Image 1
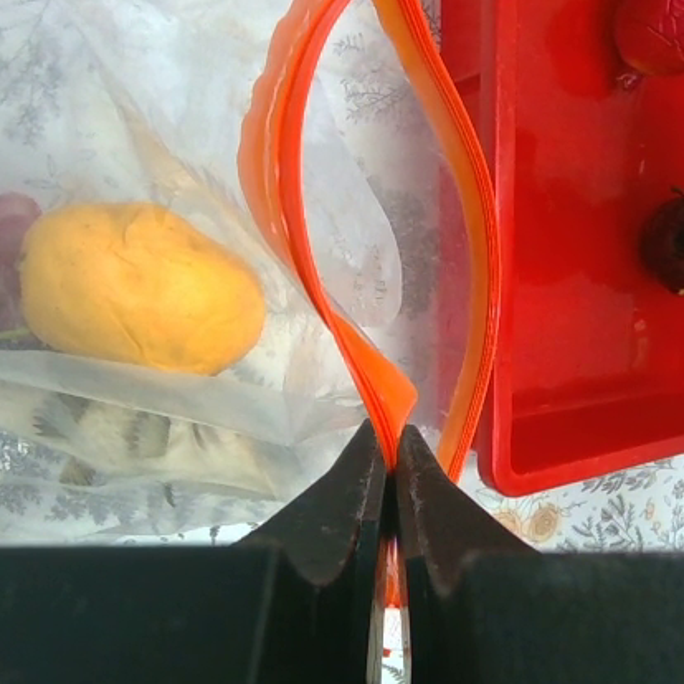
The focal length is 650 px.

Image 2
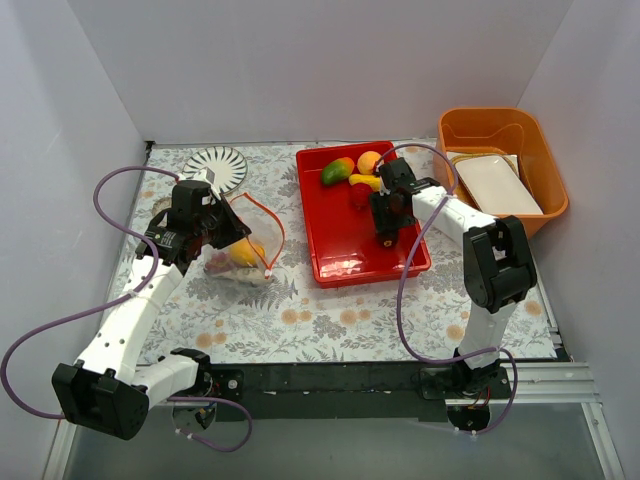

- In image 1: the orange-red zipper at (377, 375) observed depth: 13 cm
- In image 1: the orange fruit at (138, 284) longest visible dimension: 9 cm
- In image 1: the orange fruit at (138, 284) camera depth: 22 cm
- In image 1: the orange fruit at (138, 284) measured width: 6 cm
